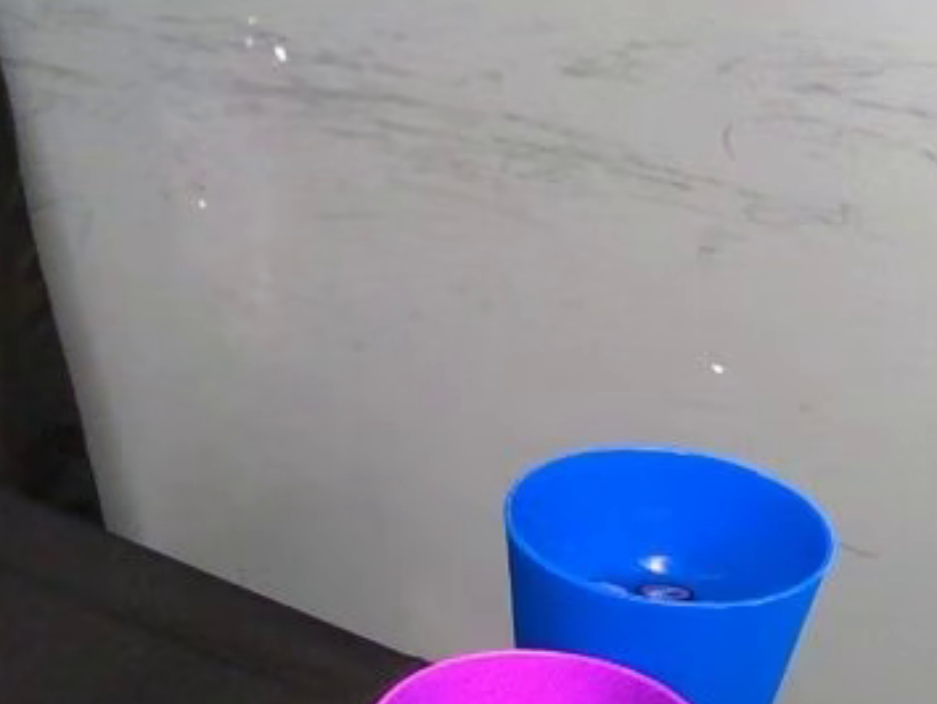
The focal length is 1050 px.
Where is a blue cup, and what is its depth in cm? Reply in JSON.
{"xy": [676, 565], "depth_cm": 23.6}
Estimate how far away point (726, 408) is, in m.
0.60
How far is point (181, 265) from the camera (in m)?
0.81
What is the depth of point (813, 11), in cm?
49.1
